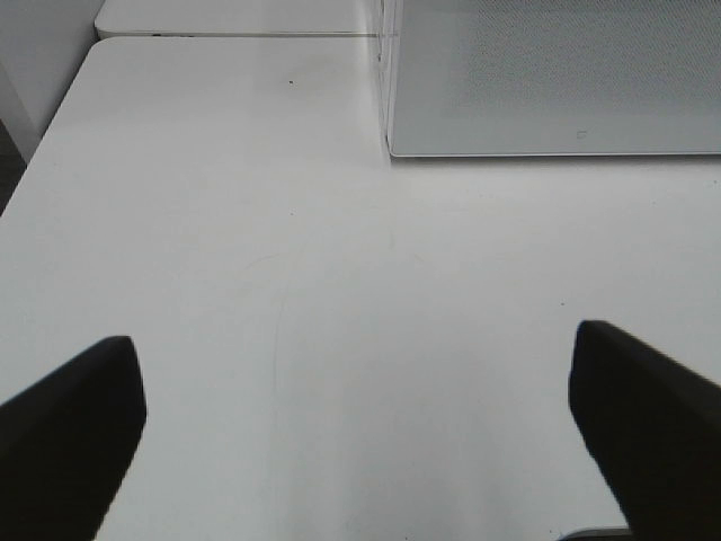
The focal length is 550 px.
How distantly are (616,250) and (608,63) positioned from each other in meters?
0.16

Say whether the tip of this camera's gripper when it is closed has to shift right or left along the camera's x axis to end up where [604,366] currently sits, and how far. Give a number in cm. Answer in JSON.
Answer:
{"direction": "right", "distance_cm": 4.7}

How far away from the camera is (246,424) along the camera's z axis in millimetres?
373

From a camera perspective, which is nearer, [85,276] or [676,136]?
[85,276]

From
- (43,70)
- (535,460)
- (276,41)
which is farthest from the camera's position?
(276,41)

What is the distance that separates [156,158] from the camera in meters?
0.55

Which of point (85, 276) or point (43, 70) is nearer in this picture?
point (85, 276)

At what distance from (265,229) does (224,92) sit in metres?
0.22

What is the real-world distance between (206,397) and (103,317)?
112 mm

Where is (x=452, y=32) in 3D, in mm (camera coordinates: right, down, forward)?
(74, -169, 441)

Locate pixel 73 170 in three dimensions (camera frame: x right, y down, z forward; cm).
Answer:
(-27.4, -7.2, 53.9)

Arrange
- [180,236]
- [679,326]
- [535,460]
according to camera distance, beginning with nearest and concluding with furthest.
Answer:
[535,460] → [679,326] → [180,236]

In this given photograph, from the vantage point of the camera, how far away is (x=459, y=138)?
519 mm

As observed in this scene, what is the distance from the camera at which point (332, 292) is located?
44.5 centimetres

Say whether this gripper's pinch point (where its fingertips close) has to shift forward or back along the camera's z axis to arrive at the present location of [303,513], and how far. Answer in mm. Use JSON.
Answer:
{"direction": "forward", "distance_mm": 215}

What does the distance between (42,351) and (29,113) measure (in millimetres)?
277

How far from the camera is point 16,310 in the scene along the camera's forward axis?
0.43m

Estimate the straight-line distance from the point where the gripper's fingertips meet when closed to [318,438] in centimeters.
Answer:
26.4

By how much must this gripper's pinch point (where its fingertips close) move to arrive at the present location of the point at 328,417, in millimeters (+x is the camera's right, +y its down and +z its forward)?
(-20, 84, 255)

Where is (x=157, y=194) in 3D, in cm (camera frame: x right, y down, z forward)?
(-18.6, -4.8, 51.8)

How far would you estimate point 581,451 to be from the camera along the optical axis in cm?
36.3

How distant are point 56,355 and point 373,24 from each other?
0.54 meters

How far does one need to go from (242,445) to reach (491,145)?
0.34 metres

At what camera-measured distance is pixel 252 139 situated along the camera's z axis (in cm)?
57.4

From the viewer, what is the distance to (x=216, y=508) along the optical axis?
338mm

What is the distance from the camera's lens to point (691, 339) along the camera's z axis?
0.42 metres
